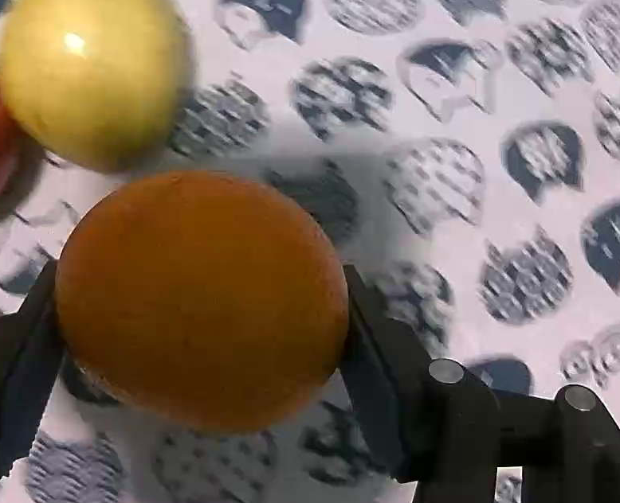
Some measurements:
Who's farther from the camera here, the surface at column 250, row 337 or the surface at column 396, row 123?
the surface at column 396, row 123
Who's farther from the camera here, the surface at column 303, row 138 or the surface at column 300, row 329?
the surface at column 303, row 138
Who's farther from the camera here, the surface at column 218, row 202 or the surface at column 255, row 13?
the surface at column 255, row 13
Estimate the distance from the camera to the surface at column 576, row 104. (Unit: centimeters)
19.4 centimetres
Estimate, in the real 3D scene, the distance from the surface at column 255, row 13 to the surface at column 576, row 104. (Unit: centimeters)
15.2 centimetres
